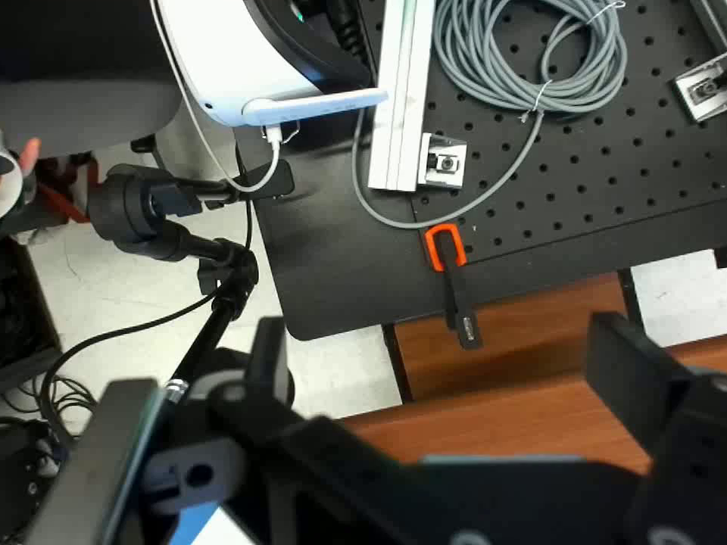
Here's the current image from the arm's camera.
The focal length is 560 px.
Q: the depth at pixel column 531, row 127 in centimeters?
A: Its depth is about 48 cm.
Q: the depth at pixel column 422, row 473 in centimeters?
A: Its depth is about 8 cm.
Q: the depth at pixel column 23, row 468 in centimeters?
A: Its depth is about 136 cm.
